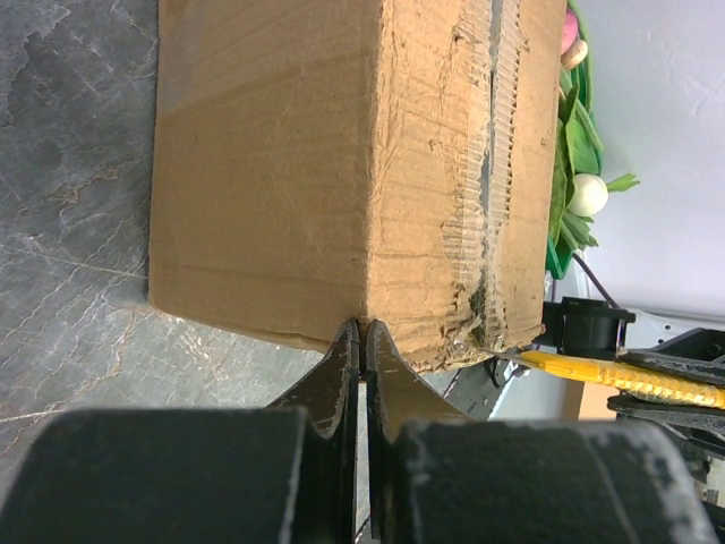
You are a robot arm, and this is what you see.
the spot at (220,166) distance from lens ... 193 millimetres
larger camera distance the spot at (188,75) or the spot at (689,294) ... the spot at (689,294)
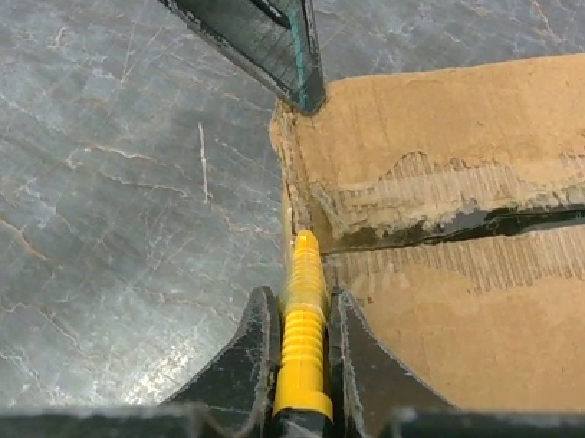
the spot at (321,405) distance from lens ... 90 millimetres
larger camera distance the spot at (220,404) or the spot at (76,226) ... the spot at (76,226)
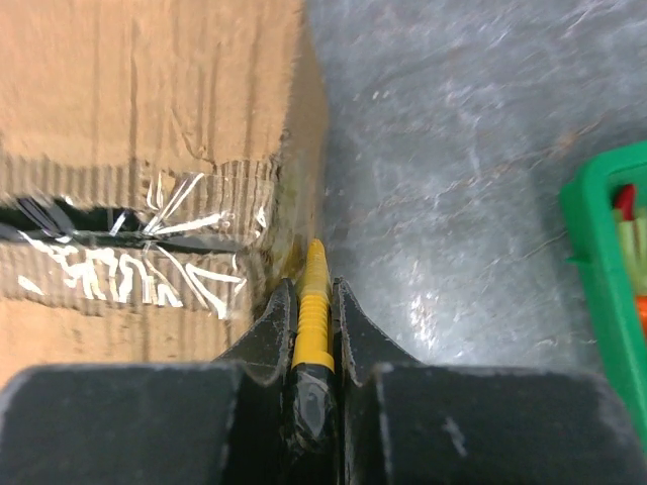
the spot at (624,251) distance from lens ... 232 millimetres
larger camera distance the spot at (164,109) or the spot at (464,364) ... the spot at (464,364)
